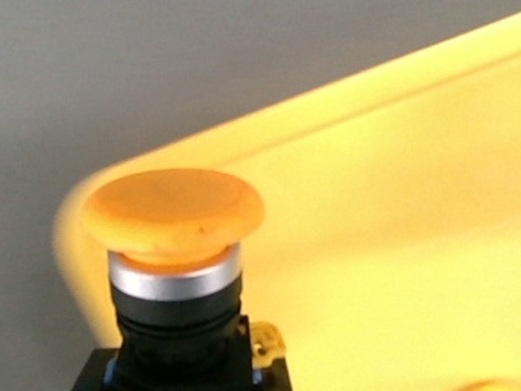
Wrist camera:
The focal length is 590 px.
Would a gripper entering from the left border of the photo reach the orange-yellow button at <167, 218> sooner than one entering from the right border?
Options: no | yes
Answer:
yes
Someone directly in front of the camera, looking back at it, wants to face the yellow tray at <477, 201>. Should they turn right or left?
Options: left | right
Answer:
left
